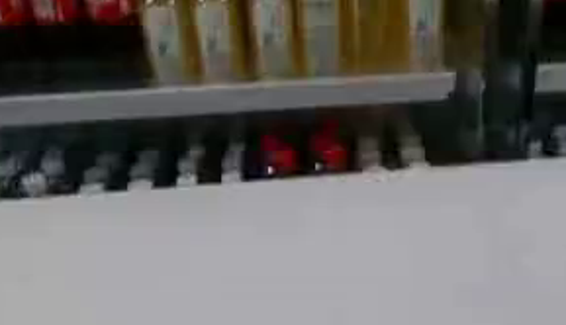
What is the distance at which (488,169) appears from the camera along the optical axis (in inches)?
17.28

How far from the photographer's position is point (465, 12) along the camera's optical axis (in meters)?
0.889

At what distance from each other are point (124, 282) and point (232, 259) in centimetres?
5.7

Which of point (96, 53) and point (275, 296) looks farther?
point (96, 53)

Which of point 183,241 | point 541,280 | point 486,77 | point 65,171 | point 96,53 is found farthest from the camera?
point 65,171

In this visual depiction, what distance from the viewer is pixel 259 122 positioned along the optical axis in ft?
3.788

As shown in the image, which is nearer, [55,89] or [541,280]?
[541,280]

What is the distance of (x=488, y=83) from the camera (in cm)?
85.9

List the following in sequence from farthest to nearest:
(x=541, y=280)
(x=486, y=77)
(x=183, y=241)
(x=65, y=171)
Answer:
(x=65, y=171), (x=486, y=77), (x=183, y=241), (x=541, y=280)

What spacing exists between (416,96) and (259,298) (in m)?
0.690

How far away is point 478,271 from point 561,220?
0.080 meters

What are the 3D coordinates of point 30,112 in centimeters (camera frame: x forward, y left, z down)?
(94.5, 34.6, -6.5)

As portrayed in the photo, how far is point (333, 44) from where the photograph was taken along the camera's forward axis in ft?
3.078

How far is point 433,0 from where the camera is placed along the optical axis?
0.927 m

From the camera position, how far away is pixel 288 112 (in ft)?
3.746

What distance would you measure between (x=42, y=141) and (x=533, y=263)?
98.7 centimetres

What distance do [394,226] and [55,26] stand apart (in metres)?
0.703

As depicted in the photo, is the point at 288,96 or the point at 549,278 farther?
the point at 288,96

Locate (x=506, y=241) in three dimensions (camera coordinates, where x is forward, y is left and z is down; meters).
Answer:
(0.348, -0.125, 0.044)

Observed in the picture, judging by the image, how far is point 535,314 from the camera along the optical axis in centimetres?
28.5

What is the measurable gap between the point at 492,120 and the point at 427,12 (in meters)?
0.183

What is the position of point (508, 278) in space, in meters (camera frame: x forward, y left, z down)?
(0.314, -0.114, 0.059)

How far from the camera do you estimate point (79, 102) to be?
940 mm
